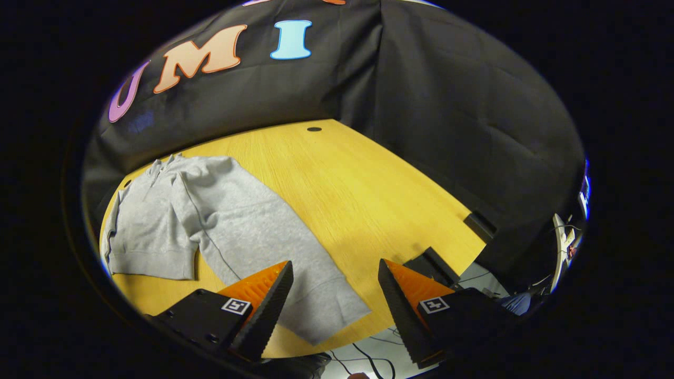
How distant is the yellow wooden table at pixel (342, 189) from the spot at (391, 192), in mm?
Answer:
Estimated: 96 mm.
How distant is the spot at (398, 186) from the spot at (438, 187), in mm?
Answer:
Estimated: 105 mm.
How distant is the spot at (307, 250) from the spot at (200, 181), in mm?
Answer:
Estimated: 243 mm.
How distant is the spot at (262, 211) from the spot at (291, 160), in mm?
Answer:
Estimated: 193 mm.
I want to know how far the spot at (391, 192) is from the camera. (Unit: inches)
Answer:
I'd estimate 12.5 in.
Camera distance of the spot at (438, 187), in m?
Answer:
0.340 m.
